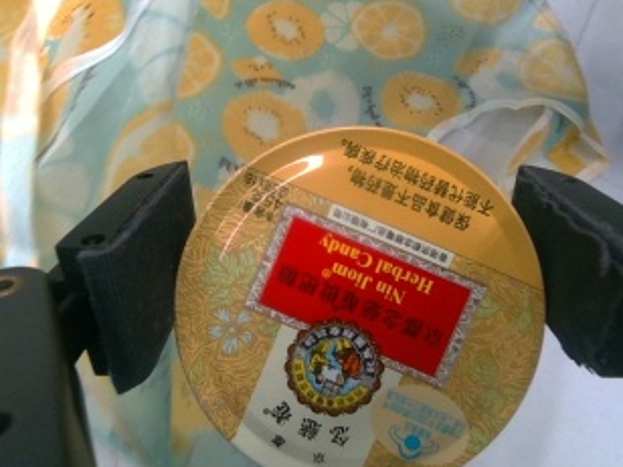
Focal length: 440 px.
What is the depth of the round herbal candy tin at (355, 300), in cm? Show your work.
Real size ≈ 6.3 cm
Opposite edges: (176, 300), (543, 300)
Apparent size = 543 - 176 = 367 px
Depth = focal length · real size / apparent size = 440 · 6.3 / 367 = 7.6 cm
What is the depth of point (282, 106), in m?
0.25
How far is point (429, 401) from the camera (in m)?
0.07
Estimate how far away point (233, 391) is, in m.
0.07
